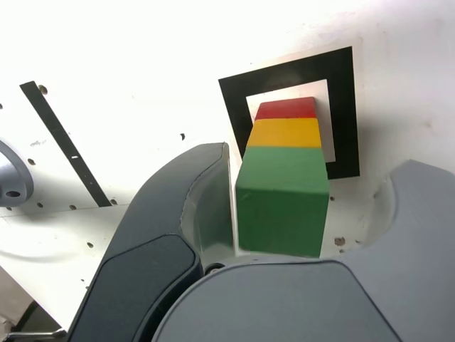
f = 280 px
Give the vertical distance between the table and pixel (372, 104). About 0.0 centimeters
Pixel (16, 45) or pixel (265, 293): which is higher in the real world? Pixel (265, 293)
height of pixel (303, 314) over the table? About 18.5 centimeters
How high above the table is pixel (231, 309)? About 18.6 centimeters
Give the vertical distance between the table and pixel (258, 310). About 18.5 centimeters
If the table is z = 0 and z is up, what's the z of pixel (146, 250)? About 17.2 centimeters
